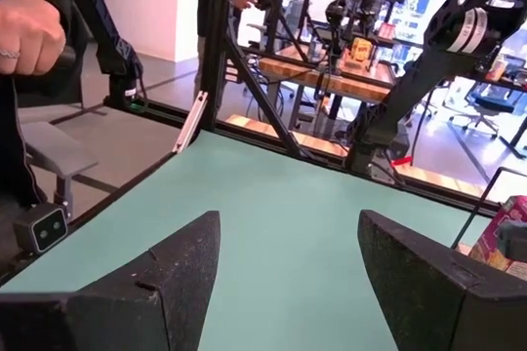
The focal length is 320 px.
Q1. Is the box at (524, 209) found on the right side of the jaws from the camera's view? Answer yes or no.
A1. yes

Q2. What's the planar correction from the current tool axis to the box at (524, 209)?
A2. 289 millimetres right, 112 millimetres down.

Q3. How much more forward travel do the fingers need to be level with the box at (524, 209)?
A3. About 234 millimetres.

